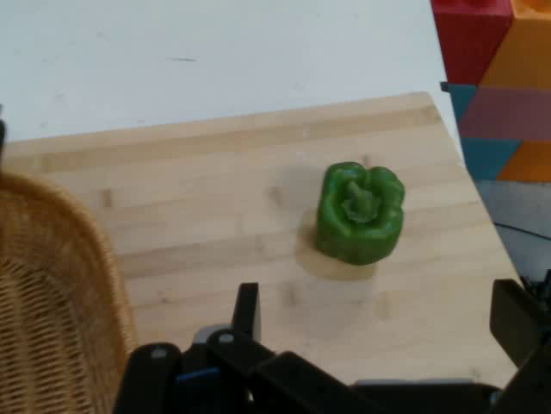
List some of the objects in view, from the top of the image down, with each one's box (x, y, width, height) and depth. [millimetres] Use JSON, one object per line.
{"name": "wooden cutting board", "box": [6, 94, 510, 292], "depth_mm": 466}
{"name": "green bell pepper", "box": [316, 162, 90, 103], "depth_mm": 392}
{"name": "brown wicker basket", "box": [0, 172, 135, 242], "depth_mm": 403}

